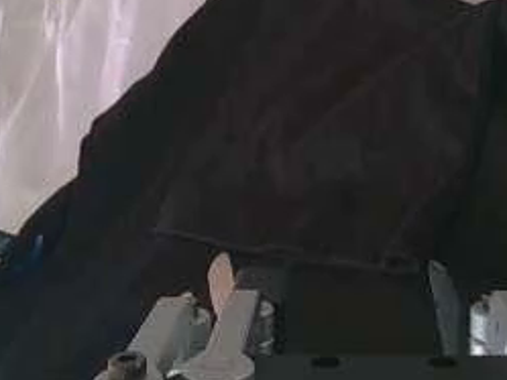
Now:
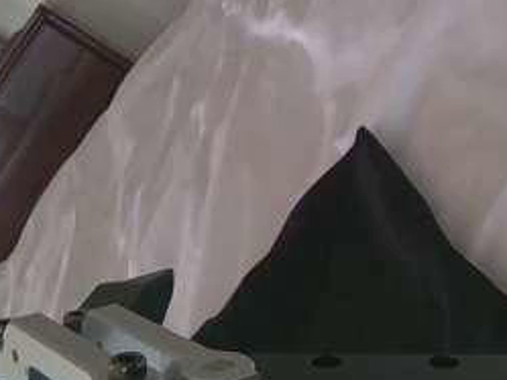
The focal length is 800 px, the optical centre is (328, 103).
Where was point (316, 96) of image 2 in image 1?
out of view
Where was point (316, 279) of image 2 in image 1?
[253, 31]
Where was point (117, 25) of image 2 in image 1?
out of view
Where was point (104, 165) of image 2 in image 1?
out of view
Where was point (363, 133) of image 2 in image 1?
out of view
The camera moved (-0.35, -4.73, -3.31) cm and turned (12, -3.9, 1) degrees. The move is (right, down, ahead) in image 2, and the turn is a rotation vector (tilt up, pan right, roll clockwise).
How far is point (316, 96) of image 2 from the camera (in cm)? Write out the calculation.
Same point in image 1: out of view, so can't triangulate
Depth ≈ 61.8 cm
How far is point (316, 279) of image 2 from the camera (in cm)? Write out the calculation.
Same point in image 1: (253, 31)
Lens distortion: small
With the camera's turn undone = (253, 31) rotated by (-12, 3.9, -1) degrees = (308, 200)
Disparity in y = 200 - 279 = -79 px
Pixels from centre = 200 - 103 = 97 px
Depth = (focal length * move down - pixels from centre * move ahead) / disparity = (800 * (-4.73) - 97 * (-3.31)) / (-79) = (-3784 - (-321.07)) / (-79) = -3462.93 / (-79) = 43.8 cm
